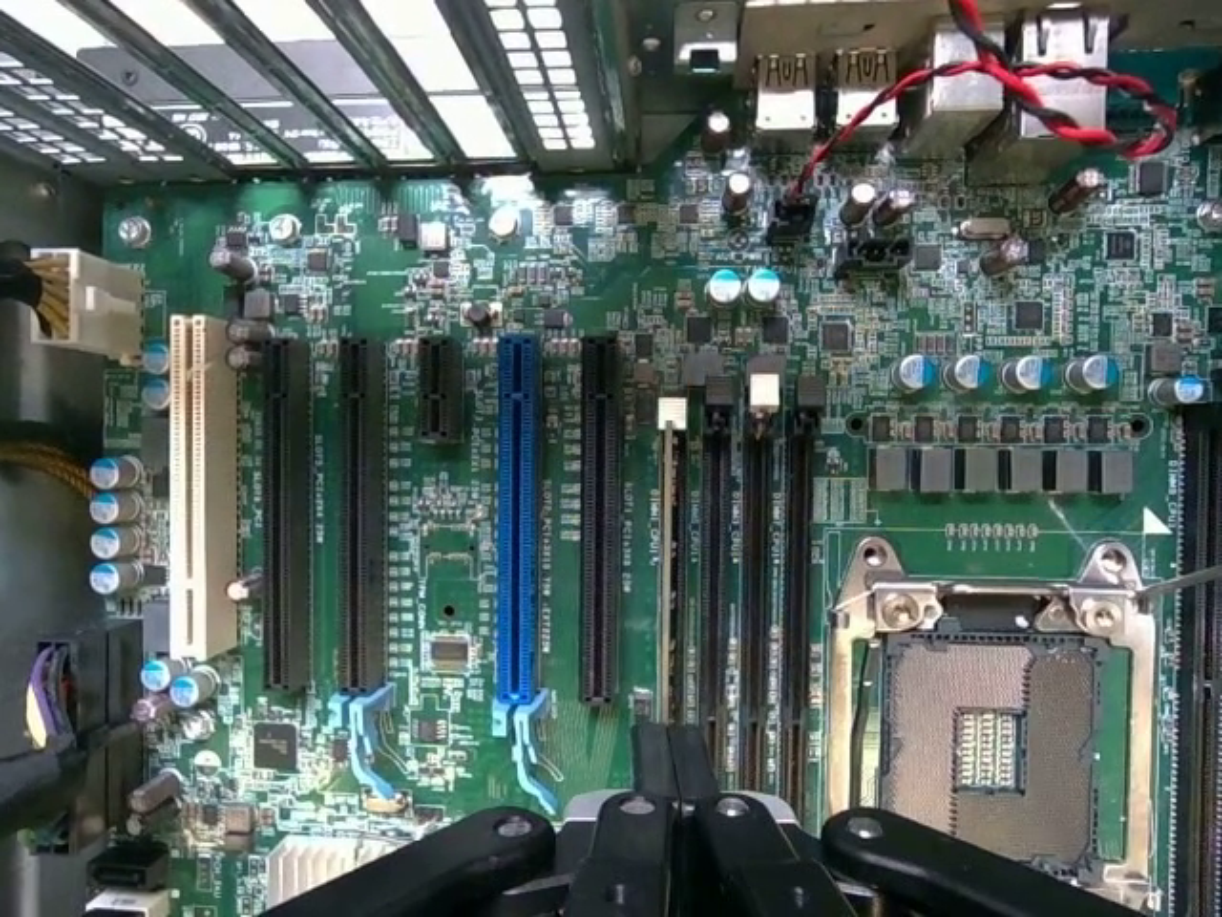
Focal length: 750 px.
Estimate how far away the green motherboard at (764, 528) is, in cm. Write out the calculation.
True size ≈ 23.7 cm
Edge pixels: (236, 531), (1178, 527)
Apparent size = √((1178 - 236)² + (531 - 527)²) = 942 px
Distance = focal length × true size / apparent size = 750 × 23.7 / 942 = 18.9 cm
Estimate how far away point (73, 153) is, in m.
0.18
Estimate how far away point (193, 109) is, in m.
0.16
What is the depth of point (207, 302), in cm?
19.8
